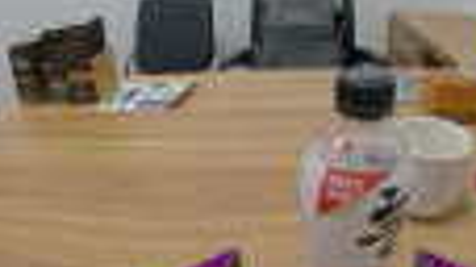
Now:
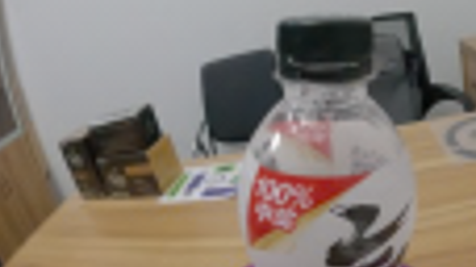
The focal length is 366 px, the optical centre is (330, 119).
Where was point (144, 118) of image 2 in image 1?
[94, 28]
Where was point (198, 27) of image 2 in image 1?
out of view
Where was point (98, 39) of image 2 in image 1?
out of view
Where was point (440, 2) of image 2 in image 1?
out of view
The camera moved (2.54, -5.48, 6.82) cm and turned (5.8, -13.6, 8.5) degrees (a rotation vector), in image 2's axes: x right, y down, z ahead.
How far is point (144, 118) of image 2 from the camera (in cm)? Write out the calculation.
Same point in image 1: (94, 28)
Lens distortion: too large to triangulate
Depth ≈ 62.3 cm
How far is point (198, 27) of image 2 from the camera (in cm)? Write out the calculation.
Same point in image 1: out of view, so can't triangulate
Depth ≈ 174.5 cm
